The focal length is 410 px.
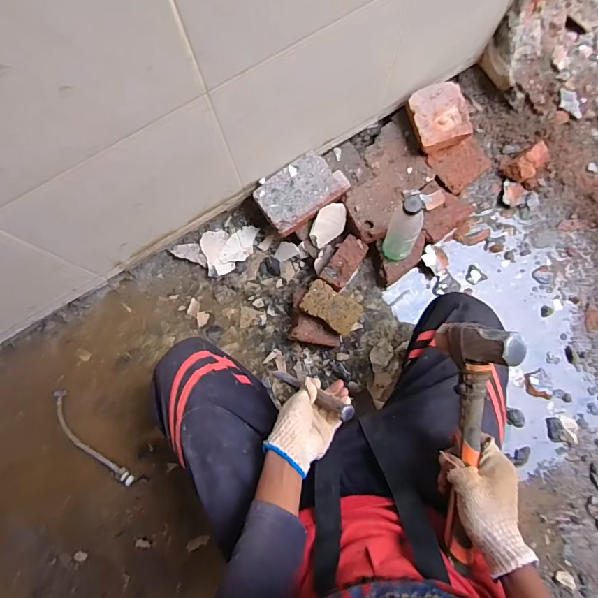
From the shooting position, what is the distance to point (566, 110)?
86.9 centimetres

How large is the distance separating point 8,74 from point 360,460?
593 millimetres

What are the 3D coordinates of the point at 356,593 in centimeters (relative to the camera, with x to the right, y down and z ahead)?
(5.3, 27.0, 37.7)

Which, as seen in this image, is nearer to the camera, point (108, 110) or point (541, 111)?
point (108, 110)

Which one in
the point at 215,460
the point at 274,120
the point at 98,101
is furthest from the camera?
the point at 274,120

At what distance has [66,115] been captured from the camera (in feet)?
1.505

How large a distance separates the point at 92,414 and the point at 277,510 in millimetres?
516

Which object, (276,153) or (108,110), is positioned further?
(276,153)

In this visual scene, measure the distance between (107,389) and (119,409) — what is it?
49 mm

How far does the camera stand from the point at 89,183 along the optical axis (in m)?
0.578

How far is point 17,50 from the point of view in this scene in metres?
0.373

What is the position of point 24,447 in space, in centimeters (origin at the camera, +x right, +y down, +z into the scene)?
(-54.0, 29.2, 81.0)

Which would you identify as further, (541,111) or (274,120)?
(541,111)

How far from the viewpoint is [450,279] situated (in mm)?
861

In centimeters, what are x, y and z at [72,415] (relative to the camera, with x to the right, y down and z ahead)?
(-45.1, 23.1, 82.0)

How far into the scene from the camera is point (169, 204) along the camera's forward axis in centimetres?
72.7

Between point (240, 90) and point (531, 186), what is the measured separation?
65.6 cm

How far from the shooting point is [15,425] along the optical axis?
0.817 meters

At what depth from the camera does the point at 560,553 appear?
75.1 centimetres

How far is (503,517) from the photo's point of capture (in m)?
0.429

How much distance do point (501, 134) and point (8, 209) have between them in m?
0.933

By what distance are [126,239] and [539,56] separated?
897 mm

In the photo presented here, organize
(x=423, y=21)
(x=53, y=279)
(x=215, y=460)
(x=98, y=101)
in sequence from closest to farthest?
(x=98, y=101)
(x=215, y=460)
(x=53, y=279)
(x=423, y=21)
